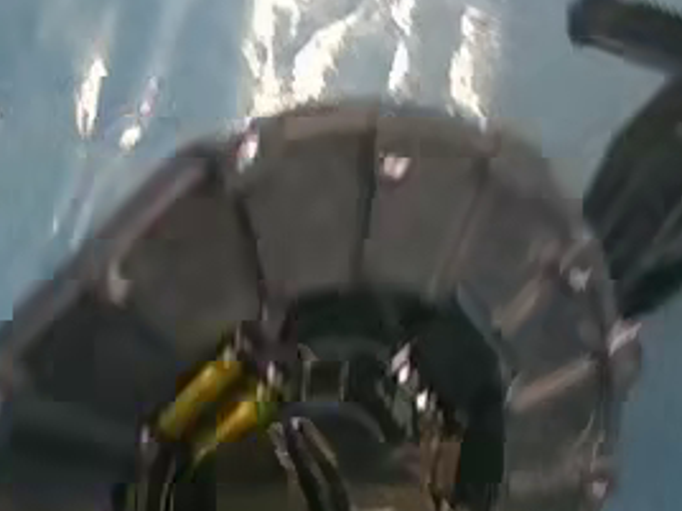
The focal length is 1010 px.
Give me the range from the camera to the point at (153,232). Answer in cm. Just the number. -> 9.4
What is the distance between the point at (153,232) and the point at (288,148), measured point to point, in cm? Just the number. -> 1.7
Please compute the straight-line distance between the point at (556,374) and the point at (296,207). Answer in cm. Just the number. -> 3.7
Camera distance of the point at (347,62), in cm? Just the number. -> 31.4
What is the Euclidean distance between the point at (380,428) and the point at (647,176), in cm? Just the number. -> 12.4
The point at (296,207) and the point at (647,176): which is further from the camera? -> point at (647,176)
